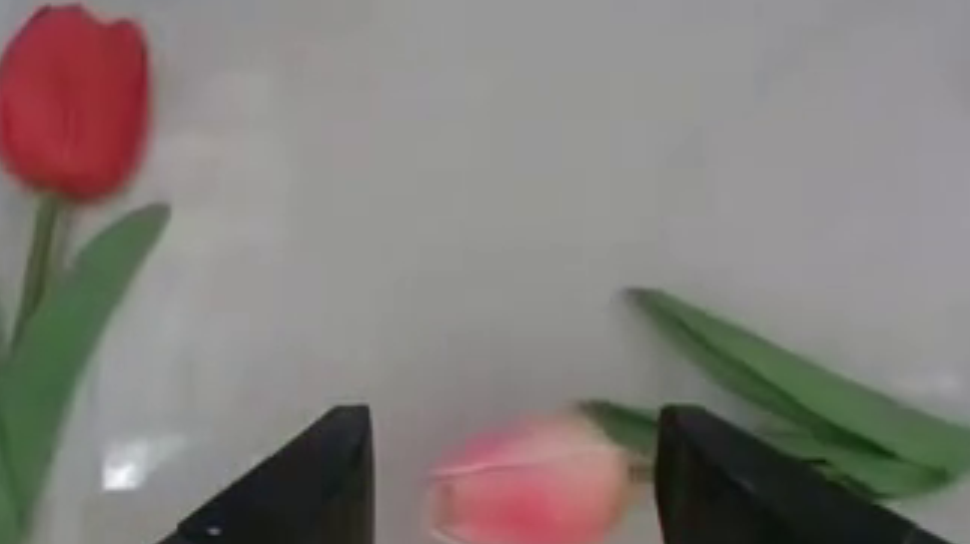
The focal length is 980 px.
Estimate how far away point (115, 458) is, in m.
0.229
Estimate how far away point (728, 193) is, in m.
0.266
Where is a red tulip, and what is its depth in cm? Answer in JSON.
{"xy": [73, 103], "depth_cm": 22.3}
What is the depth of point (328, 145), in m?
0.250
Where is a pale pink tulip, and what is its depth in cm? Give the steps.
Location: (530, 485)
Opposite edges: (430, 486), (632, 486)
Span in the image = 632 - 430 = 202 px
True span ≈ 4.6 cm
Distance = focal length × true span / span in the image = 980 × 4.6 / 202 = 22.3 cm
